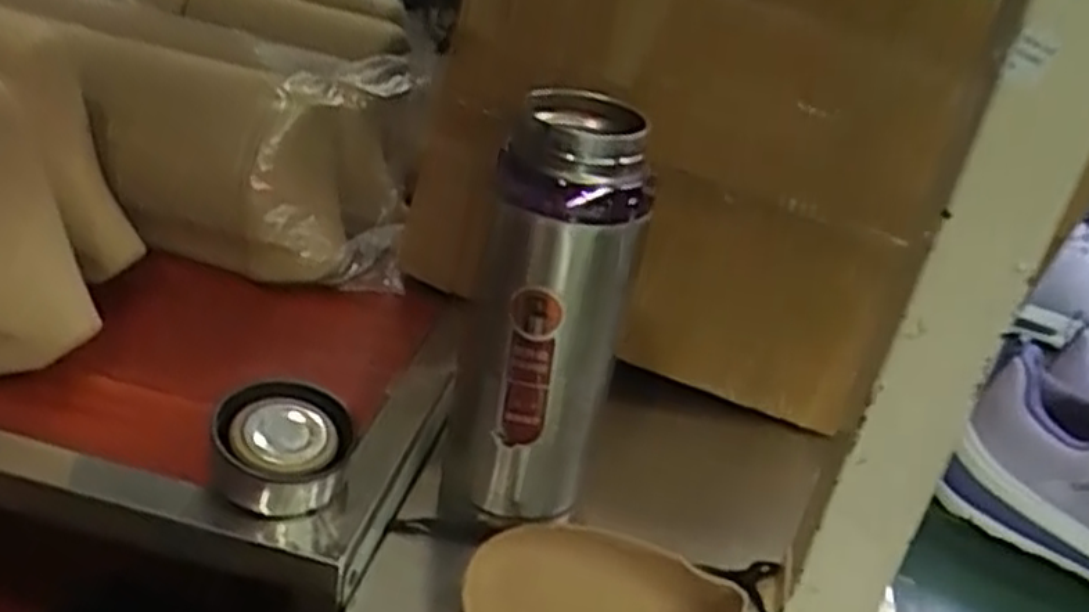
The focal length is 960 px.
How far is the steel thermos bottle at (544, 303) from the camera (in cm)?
47.4
